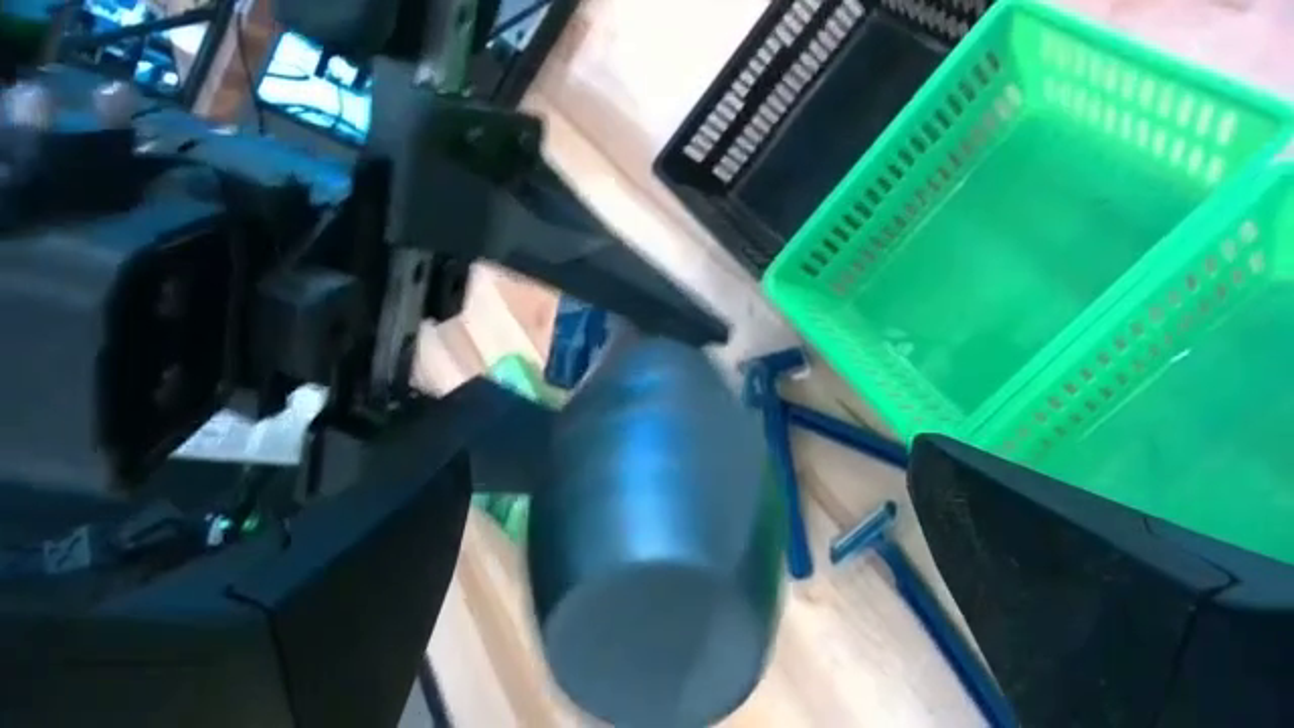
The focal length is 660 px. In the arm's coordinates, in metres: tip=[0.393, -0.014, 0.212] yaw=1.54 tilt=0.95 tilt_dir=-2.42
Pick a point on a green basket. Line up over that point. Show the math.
Green basket: pixel (1058, 158)
Spot straight below the gripper: (710, 475)
Error right in the image ≈ 0.024 m
Error up in the image ≈ 0.150 m
Image right, in the arm's axes = (cos(yaw), sin(yaw)) = (cos(1.54), sin(1.54)) = (0.031, 1.000)
Image up, in the arm's axes = (-sin(yaw), cos(yaw)) = (-1.000, 0.031)
Move = error right × image right + error up × image up = 0.024 × (0.031, 1.000) + 0.150 × (-1.000, 0.031) = (-0.149, 0.029) m
Goal = tip + move = (0.393, -0.014) + (-0.149, 0.029) = (0.244, 0.015) m
Length of the move = √((-0.149)² + 0.029²) = 0.152 m
Lined up already (within 0.02 m)? 0.152 ≥ 0.02, so no
